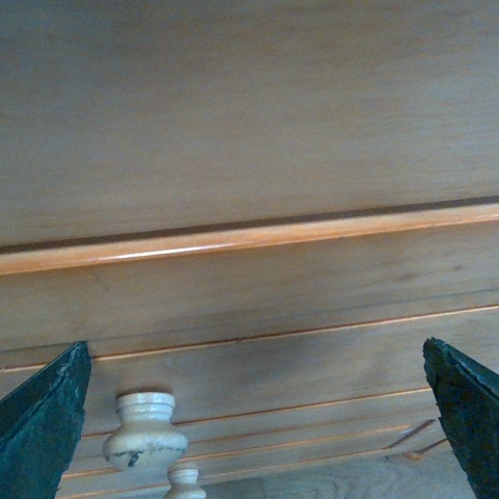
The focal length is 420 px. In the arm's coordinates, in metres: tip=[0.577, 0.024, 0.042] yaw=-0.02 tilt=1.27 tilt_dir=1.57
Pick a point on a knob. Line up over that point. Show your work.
Knob: at (143, 428)
Going straight down, the gripper lands at: (247, 347)
Error right in the picture ~ -0.029 m
Error up in the picture ~ -0.010 m
Picture right, in the arm's axes = (cos(yaw), sin(yaw)) = (cos(-0.02), sin(-0.02)) = (1.000, -0.020)
Picture up, in the arm's axes = (-sin(yaw), cos(yaw)) = (0.020, 1.000)
Move = error right * picture right + error up * picture up = -0.029 * (1.000, -0.020) + (-0.010) * (0.020, 1.000) = (-0.029, -0.009) m
Goal = tip + move = (0.577, 0.024) + (-0.029, -0.009) = (0.548, 0.015) m
Distance to move = sqrt((-0.029)**2 + (-0.009)**2) = 0.030 m
Lined up to begin with (within 0.02 m)? 0.030 >= 0.02, so no
